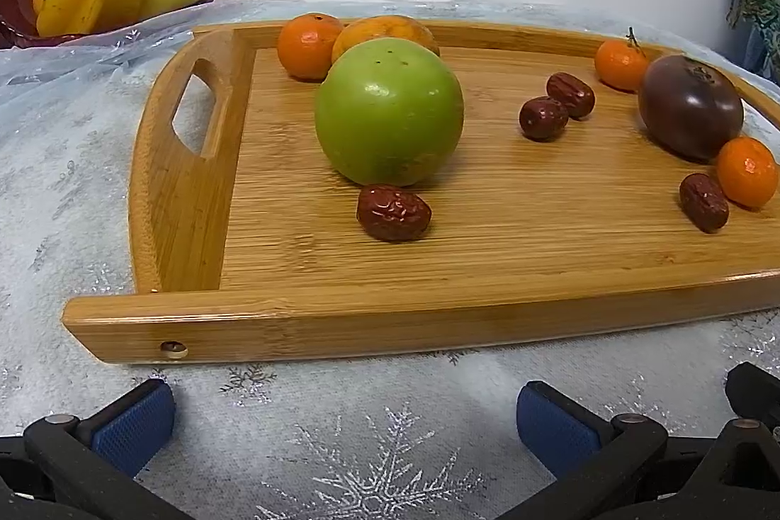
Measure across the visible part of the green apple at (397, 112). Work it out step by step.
Actual size ≈ 5.6 cm
Endpoints: (314, 112), (463, 112)
Size in the image = 463 - 314 = 149 px
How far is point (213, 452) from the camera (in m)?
0.141
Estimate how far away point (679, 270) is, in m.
0.156
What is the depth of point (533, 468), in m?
0.139
